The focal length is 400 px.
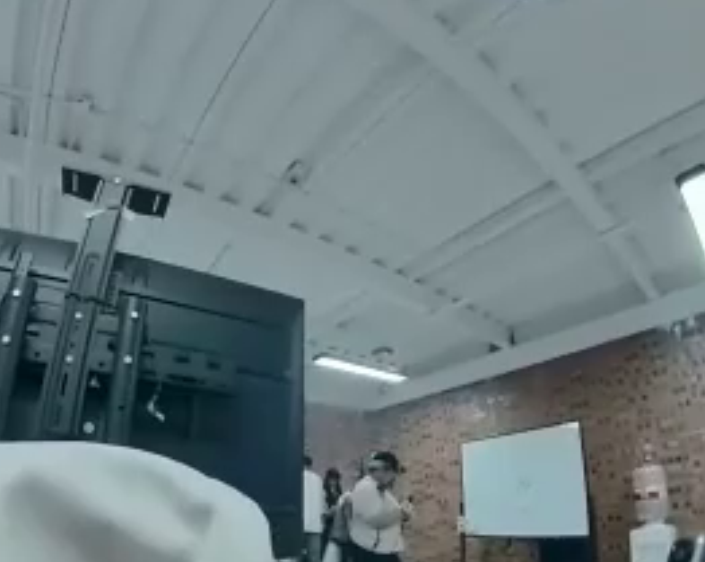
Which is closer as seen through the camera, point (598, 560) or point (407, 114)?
point (407, 114)

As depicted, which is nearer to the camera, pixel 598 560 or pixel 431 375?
pixel 598 560

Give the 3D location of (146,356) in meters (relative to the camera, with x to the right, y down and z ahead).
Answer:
(-0.414, 0.135, 0.748)

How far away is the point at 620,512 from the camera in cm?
294.6

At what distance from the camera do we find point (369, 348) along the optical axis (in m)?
4.88

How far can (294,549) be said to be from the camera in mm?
769

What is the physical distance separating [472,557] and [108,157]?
4.63 metres

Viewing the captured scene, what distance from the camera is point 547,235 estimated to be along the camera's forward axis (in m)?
3.22

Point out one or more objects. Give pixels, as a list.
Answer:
- white bag [100,549]

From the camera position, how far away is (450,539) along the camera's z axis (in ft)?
13.23

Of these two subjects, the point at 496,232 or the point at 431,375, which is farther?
the point at 431,375

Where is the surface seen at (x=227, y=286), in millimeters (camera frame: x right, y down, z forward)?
(-335, 5, 1081)

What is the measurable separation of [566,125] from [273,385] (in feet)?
7.54

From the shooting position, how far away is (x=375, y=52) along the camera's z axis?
1997mm

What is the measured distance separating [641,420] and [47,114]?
4948 mm

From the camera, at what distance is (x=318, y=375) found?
4.71 meters

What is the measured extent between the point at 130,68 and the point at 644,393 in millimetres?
4494

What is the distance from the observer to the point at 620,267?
3.54m
